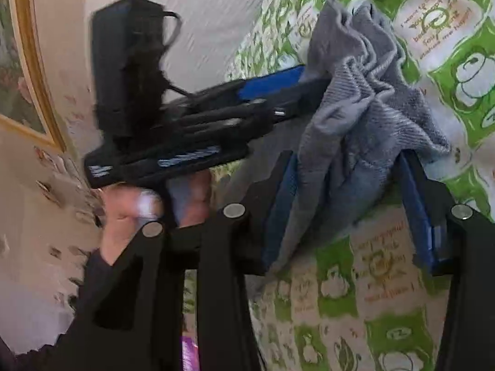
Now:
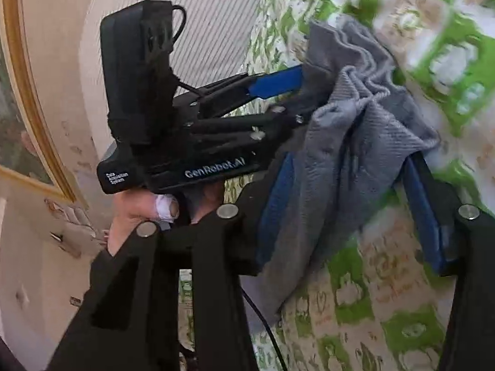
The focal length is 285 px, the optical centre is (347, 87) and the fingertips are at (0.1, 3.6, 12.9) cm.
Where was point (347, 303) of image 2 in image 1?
[332, 296]
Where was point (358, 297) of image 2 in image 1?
[344, 292]
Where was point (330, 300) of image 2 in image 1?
[314, 290]
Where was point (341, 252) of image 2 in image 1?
[330, 244]
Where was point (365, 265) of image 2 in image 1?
[355, 260]
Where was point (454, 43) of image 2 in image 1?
[484, 53]
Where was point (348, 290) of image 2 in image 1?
[335, 283]
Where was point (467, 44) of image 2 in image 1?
out of view
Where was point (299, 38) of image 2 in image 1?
[312, 15]
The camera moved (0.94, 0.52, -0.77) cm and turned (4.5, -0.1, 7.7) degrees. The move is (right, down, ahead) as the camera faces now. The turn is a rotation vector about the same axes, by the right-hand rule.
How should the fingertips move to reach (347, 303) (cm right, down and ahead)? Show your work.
In image 1: (332, 296)
Lens distortion: too large to triangulate
Depth by eye ≈ 13.4 cm
Right of the camera ≈ 0.0 cm
Down from the camera ≈ 13.0 cm
Offset = (right, down, depth) - fingertips = (0.0, 13.0, 13.4) - (0.1, 3.6, 12.9) = (-0.1, 9.4, 0.5) cm
Between the fingers? no
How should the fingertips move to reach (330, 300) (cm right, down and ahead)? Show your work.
In image 1: (314, 290)
Lens distortion: too large to triangulate
Depth by eye ≈ 14.8 cm
Right of the camera ≈ -1.1 cm
Down from the camera ≈ 14.0 cm
Offset = (right, down, depth) - fingertips = (-1.1, 14.0, 14.8) - (0.1, 3.6, 12.9) = (-1.2, 10.4, 1.9) cm
Between the fingers? no
